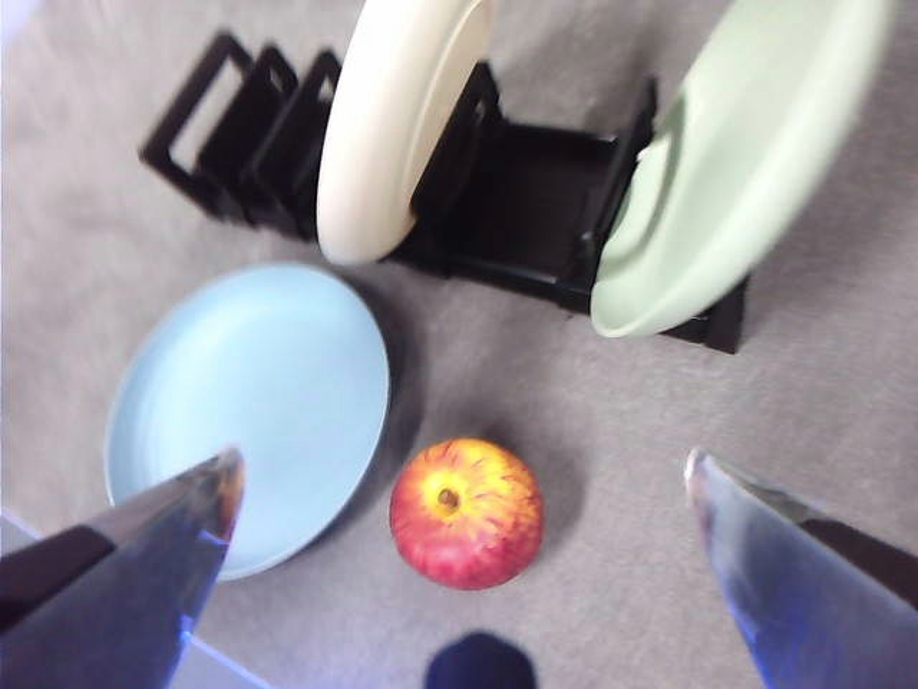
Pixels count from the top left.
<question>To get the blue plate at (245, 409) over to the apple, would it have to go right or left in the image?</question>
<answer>Right</answer>
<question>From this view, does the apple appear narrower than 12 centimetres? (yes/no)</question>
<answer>Yes</answer>
